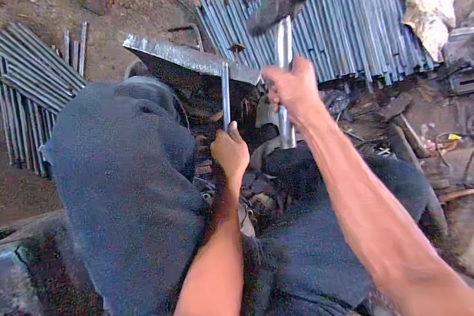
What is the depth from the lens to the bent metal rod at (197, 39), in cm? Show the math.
Edge pixels: (166, 29), (204, 51)
Real size across the view ~ 16.4 cm
Size in pixels = sqrt((204 - 166)**2 + (51 - 29)**2) = 44 px
Focal length ~ 240 px
Depth = focal length * real size / size in pixels = 240 * 16.4 / 44 = 89.5 cm
